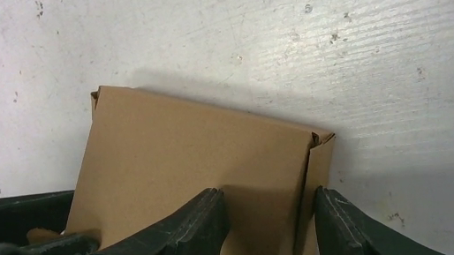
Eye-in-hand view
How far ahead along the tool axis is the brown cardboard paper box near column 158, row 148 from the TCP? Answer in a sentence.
The gripper's remaining advance to be level with the brown cardboard paper box is 2.2 centimeters.

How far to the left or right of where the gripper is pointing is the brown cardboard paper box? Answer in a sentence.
To line the gripper up with the brown cardboard paper box, it needs to move 5.1 centimeters to the left.

